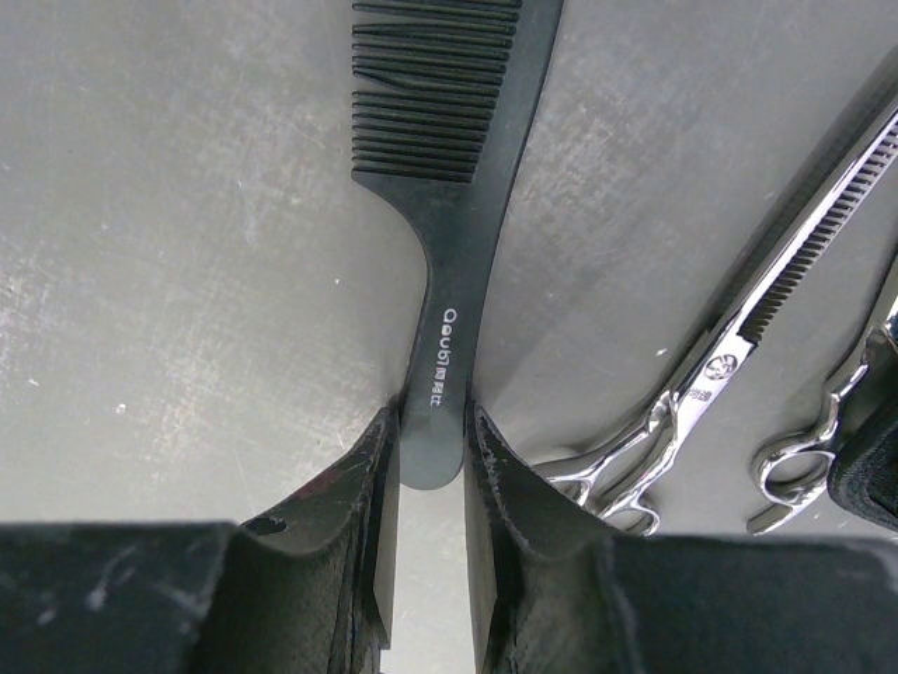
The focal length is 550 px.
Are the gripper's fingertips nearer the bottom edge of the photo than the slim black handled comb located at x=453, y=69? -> yes
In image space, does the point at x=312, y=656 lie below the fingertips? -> yes
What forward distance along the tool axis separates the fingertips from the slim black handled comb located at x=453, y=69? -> approximately 2.3 centimetres
